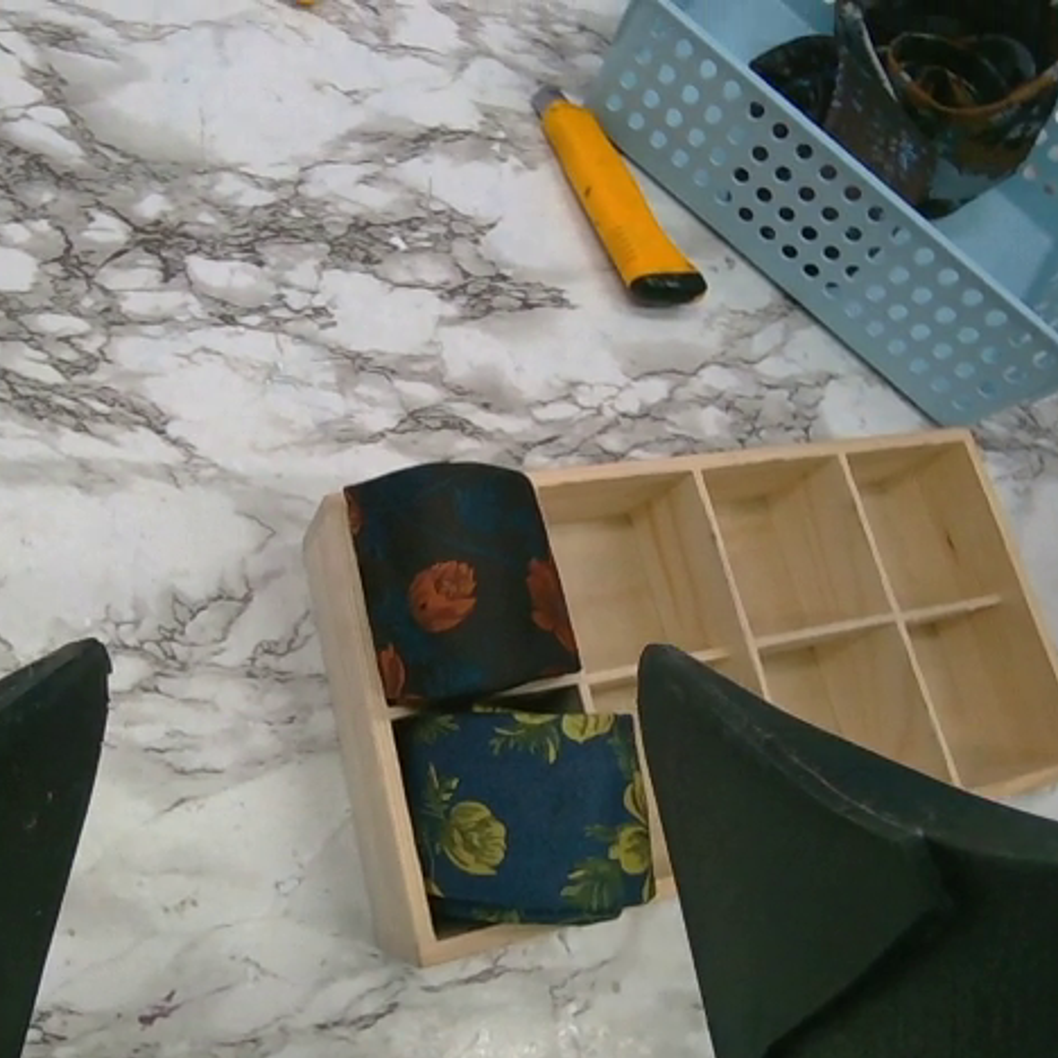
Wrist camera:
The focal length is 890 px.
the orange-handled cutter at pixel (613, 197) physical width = 1.2 inches
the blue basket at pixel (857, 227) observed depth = 16.5 inches
